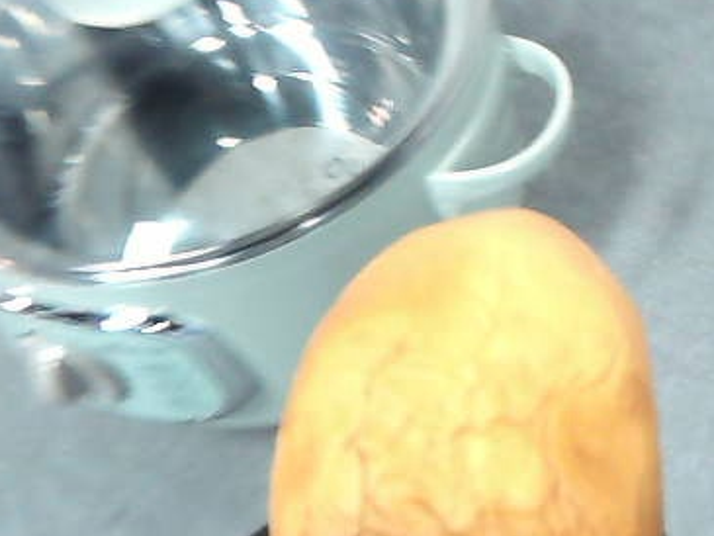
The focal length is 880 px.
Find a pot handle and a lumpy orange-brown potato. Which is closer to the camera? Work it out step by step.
Pot handle: at (474, 188), depth ≈ 31.0 cm
Lumpy orange-brown potato: at (468, 472), depth ≈ 9.2 cm
Depths: 9.2 < 31.0
Answer: lumpy orange-brown potato
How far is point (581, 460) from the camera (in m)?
0.096
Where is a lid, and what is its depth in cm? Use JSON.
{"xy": [130, 90], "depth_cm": 42.7}
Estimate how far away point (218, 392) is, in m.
0.334
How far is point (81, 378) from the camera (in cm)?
32.9
